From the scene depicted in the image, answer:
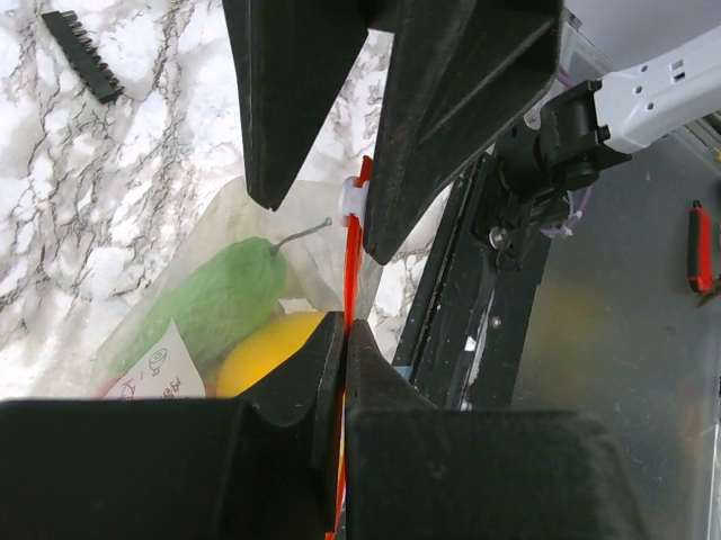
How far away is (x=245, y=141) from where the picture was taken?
138mm

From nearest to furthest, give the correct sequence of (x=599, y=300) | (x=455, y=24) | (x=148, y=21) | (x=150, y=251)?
(x=455, y=24)
(x=150, y=251)
(x=148, y=21)
(x=599, y=300)

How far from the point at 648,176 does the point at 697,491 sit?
453 millimetres

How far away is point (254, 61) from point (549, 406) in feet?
1.650

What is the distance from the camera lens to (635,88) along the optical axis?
1.209 feet

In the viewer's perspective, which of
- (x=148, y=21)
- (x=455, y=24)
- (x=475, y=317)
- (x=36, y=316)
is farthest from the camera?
(x=475, y=317)

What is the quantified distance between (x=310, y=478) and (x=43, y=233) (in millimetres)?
356

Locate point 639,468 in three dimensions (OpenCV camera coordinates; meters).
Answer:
(0.351, 0.246, 0.555)

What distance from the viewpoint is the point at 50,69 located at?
1.129 ft

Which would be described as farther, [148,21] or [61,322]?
[148,21]

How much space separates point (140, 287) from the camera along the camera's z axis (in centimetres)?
34.6

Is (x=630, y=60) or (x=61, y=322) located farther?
(x=630, y=60)

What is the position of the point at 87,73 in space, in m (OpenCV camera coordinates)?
(-0.220, -0.161, 0.347)

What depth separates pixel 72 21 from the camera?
0.351m

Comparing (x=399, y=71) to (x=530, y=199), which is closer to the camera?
(x=399, y=71)

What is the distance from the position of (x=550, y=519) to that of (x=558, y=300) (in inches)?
22.06

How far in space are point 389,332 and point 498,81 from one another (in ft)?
1.062

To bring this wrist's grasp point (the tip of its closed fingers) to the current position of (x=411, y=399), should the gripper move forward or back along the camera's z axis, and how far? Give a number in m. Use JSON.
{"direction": "back", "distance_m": 0.069}

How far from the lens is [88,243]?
33.6 cm

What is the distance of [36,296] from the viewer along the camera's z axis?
1.036 ft

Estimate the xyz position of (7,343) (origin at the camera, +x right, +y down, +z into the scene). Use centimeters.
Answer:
(-24.9, 4.8, 30.4)

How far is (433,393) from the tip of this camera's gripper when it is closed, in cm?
32.4

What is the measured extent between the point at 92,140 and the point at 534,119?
48.5cm

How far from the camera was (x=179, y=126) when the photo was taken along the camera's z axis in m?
0.380

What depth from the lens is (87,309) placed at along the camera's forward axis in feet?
1.077

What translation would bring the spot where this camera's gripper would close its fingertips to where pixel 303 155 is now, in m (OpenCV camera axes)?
(-0.015, -0.061, 0.005)

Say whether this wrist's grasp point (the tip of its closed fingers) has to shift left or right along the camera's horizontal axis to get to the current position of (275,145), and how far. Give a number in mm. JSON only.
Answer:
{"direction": "left", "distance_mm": 22}
